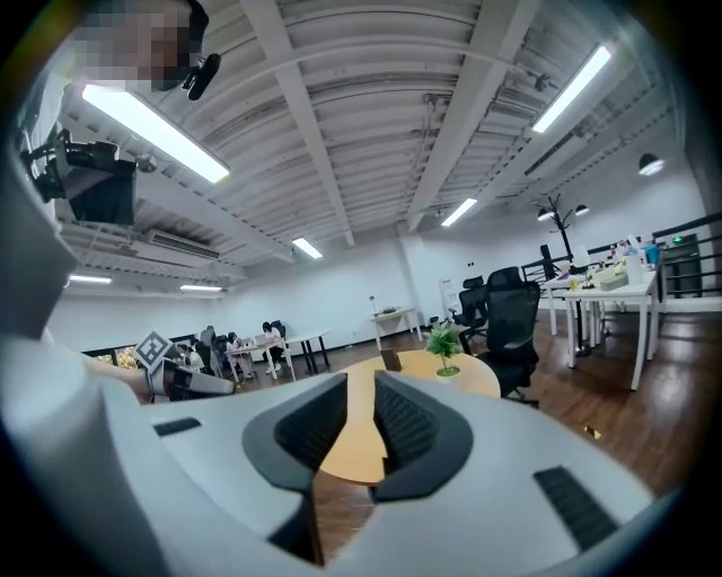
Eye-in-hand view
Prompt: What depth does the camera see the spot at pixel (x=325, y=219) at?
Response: 133 in

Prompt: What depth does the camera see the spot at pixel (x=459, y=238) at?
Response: 177 in

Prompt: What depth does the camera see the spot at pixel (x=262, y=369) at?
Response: 157 in

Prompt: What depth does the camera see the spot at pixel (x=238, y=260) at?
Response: 158 in

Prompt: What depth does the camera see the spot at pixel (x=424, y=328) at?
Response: 167 in

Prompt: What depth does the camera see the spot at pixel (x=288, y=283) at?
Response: 183 in

